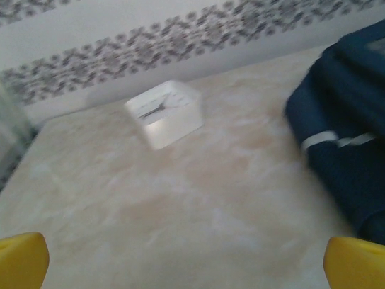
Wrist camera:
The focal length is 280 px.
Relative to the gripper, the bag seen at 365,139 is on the right.
